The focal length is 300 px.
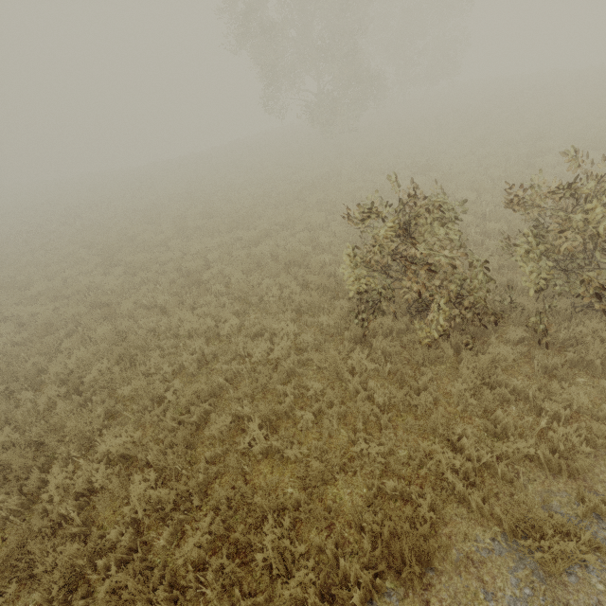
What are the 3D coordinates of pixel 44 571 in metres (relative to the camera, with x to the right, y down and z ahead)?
(-3.40, 3.54, 3.99)

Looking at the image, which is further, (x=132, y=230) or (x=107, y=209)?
(x=107, y=209)

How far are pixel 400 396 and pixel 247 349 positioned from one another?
3.35 m

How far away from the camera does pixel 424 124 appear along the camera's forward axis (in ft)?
69.0

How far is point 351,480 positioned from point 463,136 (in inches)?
745

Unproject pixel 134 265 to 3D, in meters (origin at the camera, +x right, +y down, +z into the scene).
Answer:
(-6.36, -1.41, 11.46)

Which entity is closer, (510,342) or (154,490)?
(154,490)

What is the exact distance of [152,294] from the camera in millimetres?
9688

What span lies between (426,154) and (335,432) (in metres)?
15.6

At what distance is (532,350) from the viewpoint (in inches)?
209

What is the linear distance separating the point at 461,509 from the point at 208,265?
10111mm

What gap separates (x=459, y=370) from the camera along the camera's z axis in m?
5.19

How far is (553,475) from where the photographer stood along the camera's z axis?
13.0 feet

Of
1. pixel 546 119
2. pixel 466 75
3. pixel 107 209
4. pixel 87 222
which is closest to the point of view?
pixel 546 119

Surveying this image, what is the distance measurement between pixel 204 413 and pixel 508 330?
6.03 metres

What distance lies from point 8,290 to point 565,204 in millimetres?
17894

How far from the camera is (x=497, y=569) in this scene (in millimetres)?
3299

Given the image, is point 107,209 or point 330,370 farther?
point 107,209

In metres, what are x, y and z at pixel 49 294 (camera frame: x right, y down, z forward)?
(-9.05, -0.29, 10.82)

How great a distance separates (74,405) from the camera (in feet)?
21.1

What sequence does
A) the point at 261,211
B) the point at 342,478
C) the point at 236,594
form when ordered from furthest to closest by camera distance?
1. the point at 261,211
2. the point at 342,478
3. the point at 236,594

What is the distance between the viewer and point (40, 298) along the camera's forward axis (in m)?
10.5

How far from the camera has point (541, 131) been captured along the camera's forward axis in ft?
50.7
